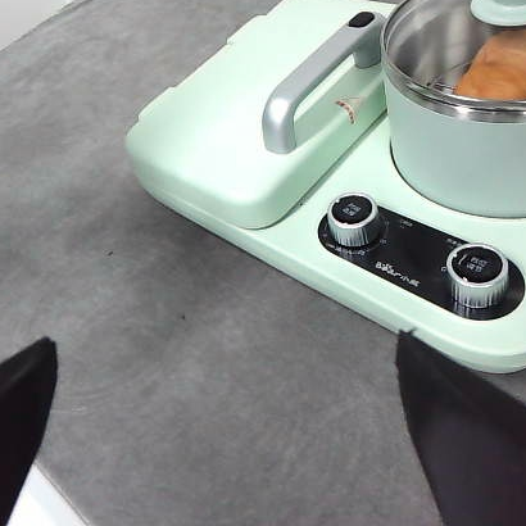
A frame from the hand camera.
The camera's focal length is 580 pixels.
Question: How much does the wrist need to advance for the fingertips to be even with the steamer at x=503, y=162? Don't use digits.
Answer: nine inches

Question: Along the gripper's pointing direction, would the potato at x=509, y=66 lie beyond a 7 inches advance? Answer yes or no.
Answer: yes

Question: What lateral offset separates the steamer at x=503, y=162 from the gripper's fingertips? Don't use digits.
Answer: six inches right

Question: Which horizontal and vertical shift centers the end effector on the potato at x=509, y=66? Don't use digits.
Answer: seven inches right / one inch up

